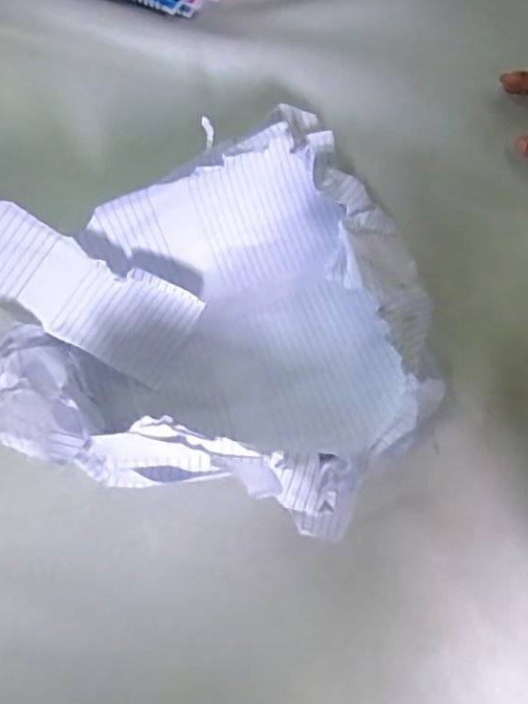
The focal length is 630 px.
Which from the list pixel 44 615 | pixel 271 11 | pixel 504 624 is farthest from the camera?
pixel 271 11

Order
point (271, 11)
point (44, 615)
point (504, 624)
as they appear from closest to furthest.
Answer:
point (504, 624)
point (44, 615)
point (271, 11)

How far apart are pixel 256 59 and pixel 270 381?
10.94 inches

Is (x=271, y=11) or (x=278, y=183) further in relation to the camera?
(x=271, y=11)

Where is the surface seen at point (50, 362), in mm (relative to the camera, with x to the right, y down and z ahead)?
(-141, 1, 458)

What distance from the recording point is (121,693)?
45.6cm

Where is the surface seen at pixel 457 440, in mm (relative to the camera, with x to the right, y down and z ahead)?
(137, 58, 451)

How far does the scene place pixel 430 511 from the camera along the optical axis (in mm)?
447

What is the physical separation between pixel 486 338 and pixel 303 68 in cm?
27.4

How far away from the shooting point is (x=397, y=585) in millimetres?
442

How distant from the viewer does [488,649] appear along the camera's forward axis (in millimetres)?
426

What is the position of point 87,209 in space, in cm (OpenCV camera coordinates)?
(-14.6, -12.3, 53.9)

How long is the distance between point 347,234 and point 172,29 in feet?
0.919

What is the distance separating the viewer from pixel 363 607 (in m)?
0.443

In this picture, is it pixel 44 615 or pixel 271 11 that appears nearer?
pixel 44 615

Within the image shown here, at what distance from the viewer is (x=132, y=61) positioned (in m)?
0.533

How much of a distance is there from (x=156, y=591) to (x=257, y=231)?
0.251 m

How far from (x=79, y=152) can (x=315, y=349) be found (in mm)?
270

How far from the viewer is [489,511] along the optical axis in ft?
1.448

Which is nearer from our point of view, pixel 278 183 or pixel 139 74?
pixel 278 183

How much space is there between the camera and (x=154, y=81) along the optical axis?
0.531 m

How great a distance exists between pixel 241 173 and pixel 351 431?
0.199m

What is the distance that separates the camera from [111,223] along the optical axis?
44.5 centimetres
